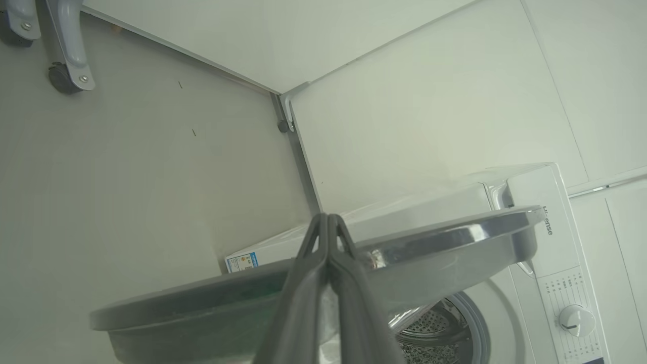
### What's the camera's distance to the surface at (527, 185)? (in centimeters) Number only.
42.4

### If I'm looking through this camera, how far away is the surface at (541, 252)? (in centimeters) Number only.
41.7

